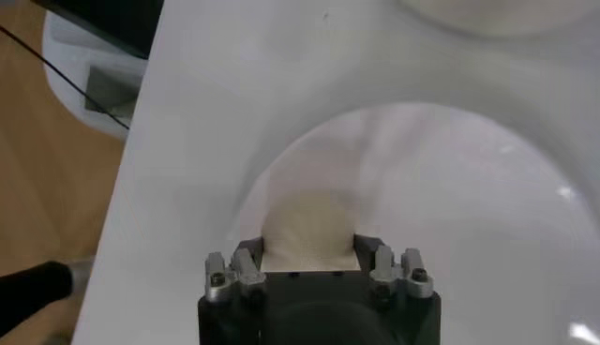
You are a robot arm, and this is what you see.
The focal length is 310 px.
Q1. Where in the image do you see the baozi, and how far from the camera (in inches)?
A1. x=309, y=230, 9 inches

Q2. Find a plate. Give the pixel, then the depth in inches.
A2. x=487, y=207, 11 inches

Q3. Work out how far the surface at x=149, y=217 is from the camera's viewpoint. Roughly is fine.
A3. About 11 inches

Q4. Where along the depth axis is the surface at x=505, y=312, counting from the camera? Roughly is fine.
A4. About 11 inches

